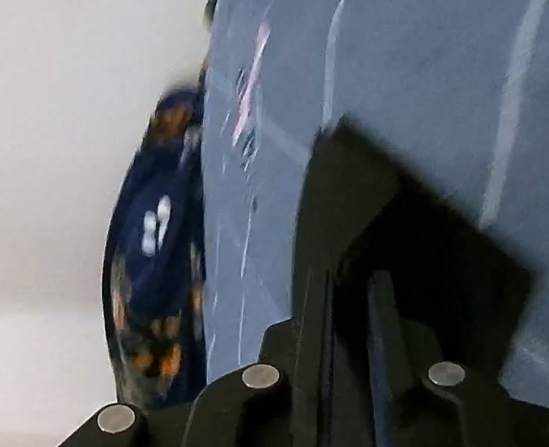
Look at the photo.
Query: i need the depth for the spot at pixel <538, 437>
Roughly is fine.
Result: 7 centimetres
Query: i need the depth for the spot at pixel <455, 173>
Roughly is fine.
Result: 15 centimetres
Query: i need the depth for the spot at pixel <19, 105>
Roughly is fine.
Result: 67 centimetres
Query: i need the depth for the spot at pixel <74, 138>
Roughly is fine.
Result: 72 centimetres
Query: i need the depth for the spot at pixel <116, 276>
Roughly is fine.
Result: 75 centimetres
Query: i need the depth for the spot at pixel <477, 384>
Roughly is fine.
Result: 8 centimetres
